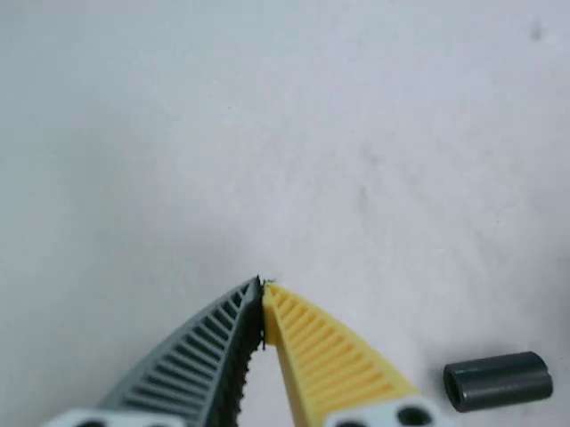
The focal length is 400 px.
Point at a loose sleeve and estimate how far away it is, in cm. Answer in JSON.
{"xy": [499, 382], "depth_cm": 16.0}
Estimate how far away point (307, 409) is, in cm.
8.2
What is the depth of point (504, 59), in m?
0.231
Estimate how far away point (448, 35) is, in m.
0.239
